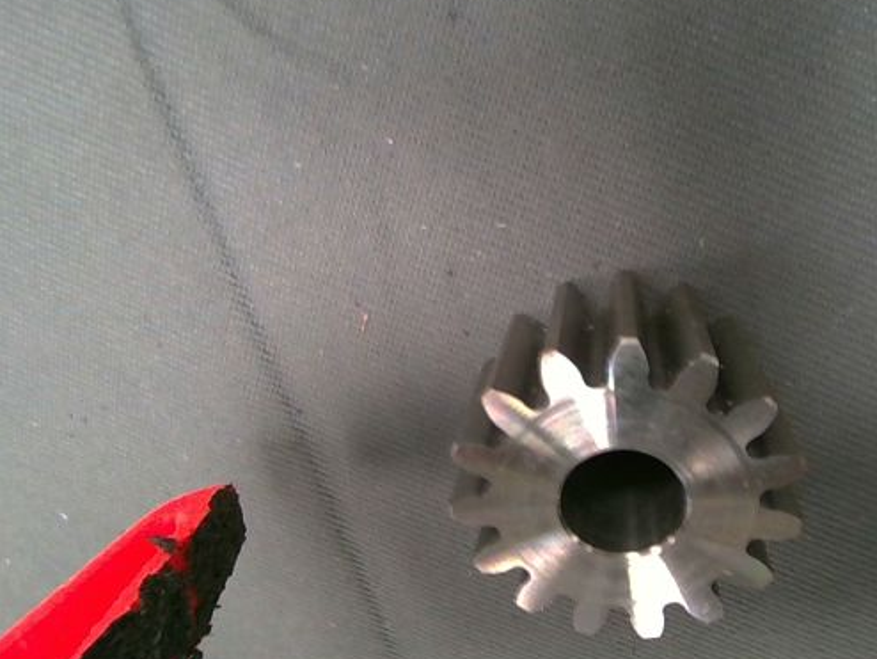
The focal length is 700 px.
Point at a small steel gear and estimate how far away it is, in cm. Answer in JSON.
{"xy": [638, 519], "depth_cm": 8.3}
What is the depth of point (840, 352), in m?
0.10
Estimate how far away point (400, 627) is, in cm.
13.2
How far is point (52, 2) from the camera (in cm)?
9.1
